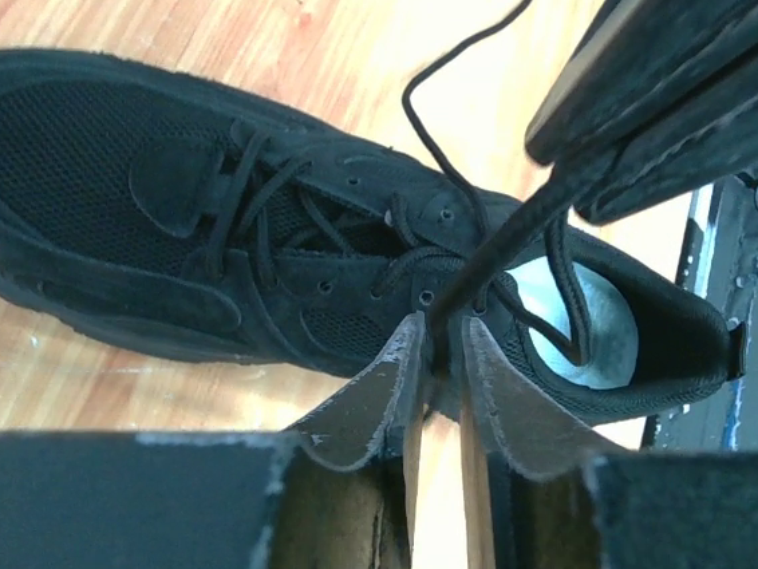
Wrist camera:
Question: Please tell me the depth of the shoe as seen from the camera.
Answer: 15.9 cm.

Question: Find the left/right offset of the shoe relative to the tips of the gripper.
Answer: Left: 8.1 cm.

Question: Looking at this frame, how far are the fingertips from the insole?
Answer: 9.6 cm.

